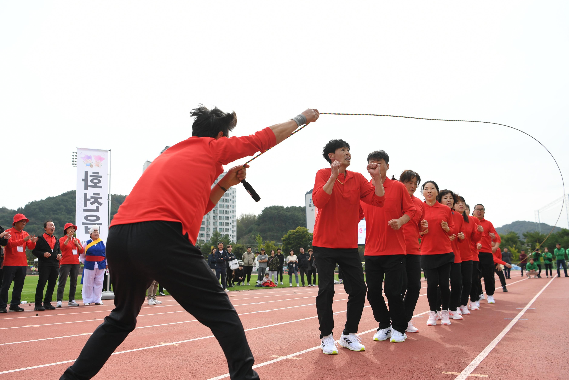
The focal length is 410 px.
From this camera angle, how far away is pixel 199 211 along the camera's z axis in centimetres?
265

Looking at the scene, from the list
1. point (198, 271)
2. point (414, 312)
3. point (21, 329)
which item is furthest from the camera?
point (414, 312)

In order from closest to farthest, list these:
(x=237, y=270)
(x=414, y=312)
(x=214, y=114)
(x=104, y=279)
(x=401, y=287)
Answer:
(x=214, y=114) → (x=401, y=287) → (x=414, y=312) → (x=104, y=279) → (x=237, y=270)

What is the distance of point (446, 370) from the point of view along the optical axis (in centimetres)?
357

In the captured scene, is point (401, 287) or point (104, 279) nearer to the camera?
point (401, 287)

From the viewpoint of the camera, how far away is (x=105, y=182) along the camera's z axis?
1675 cm

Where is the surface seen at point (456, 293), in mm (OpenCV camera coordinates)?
(2889, 1737, 6889)

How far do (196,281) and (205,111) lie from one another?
122cm

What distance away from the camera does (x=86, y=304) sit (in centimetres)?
1065

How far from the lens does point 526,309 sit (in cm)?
810

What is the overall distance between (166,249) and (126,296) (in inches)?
18.2

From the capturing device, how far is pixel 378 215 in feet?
16.8

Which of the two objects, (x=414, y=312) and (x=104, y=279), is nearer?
(x=414, y=312)

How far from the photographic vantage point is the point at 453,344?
15.5ft

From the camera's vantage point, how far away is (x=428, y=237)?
636cm

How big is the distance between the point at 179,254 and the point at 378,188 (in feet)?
8.73

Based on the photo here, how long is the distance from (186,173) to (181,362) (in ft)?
7.46

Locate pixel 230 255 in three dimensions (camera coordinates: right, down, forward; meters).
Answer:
(-2.27, 2.75, 17.23)

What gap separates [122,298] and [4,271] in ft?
27.5

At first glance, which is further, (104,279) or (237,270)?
(237,270)

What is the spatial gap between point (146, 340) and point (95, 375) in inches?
80.5

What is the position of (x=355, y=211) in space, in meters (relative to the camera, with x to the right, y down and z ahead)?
(0.76, 0.23, 4.42)

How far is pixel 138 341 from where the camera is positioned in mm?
5095
